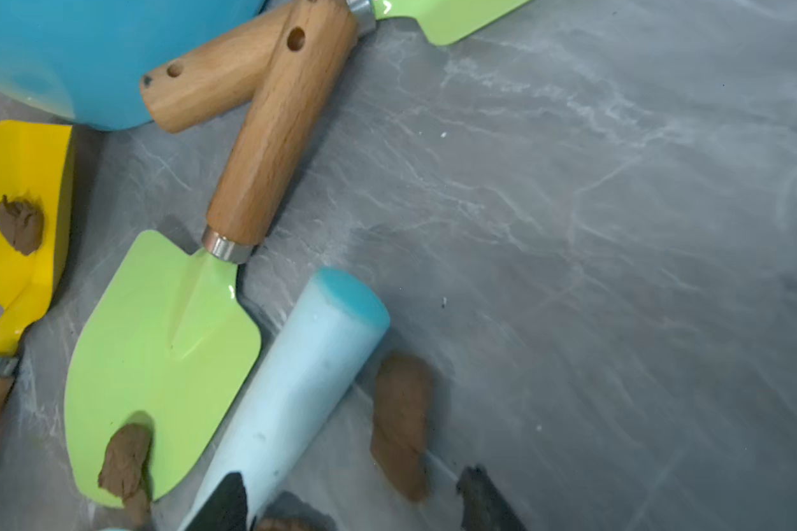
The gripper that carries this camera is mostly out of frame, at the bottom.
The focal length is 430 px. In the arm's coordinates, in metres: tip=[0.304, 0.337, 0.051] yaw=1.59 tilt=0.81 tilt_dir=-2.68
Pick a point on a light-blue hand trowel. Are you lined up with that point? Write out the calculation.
Light-blue hand trowel: pixel (285, 388)
Going straight down, the gripper lands at: (402, 468)
Gap right in the picture ≈ -0.028 m
Gap up in the picture ≈ 0.021 m
Picture right, in the arm's axes = (cos(yaw), sin(yaw)) = (cos(1.59), sin(1.59)) = (-0.019, 1.000)
Picture up, in the arm's axes = (-sin(yaw), cos(yaw)) = (-1.000, -0.019)
Move = gap right × picture right + gap up × picture up = -0.028 × (-0.019, 1.000) + 0.021 × (-1.000, -0.019) = (-0.020, -0.028) m
New position = tip + move = (0.304, 0.337) + (-0.020, -0.028) = (0.284, 0.309) m
Length of the move = √((-0.020)² + (-0.028)²) = 0.034 m
Lined up (within 0.02 m)? 0.034 ≥ 0.02, so no
